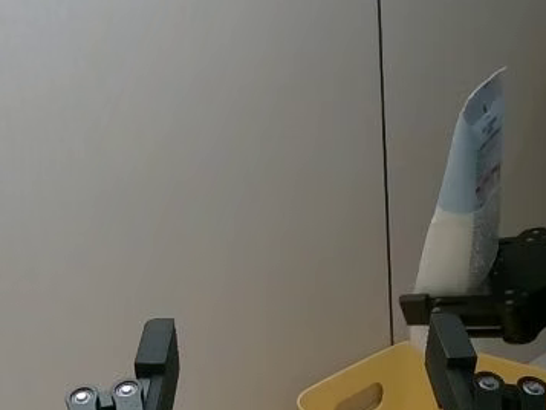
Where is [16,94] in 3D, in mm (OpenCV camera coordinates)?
(-163, -70, 385)

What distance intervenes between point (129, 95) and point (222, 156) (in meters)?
0.092

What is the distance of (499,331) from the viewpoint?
12.81 inches

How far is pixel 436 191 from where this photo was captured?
0.674 meters

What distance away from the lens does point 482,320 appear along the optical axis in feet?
1.075

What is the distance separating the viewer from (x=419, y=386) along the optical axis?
25.69 inches

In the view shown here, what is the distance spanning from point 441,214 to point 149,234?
0.222 metres

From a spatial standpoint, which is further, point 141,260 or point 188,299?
point 188,299

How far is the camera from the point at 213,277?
49.3cm

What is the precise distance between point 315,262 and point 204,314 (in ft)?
0.418

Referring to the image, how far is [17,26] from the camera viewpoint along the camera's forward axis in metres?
0.382

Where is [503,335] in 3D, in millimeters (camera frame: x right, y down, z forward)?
(126, 71, 323)

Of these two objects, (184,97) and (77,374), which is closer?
(77,374)

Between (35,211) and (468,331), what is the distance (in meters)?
0.282

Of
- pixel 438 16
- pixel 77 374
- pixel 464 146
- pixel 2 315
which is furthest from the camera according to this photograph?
pixel 438 16

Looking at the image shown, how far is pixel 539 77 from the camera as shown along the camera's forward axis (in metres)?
0.790

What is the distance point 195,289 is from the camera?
0.483 meters

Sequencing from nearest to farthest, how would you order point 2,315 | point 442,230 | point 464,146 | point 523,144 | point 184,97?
point 464,146
point 442,230
point 2,315
point 184,97
point 523,144

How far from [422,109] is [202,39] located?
0.279 metres

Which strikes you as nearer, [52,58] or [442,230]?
[442,230]

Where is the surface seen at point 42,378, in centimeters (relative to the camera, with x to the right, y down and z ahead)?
(-15.8, 11.9, 40.9)

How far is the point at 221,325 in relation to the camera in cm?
50.1

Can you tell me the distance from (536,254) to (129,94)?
29.0 centimetres
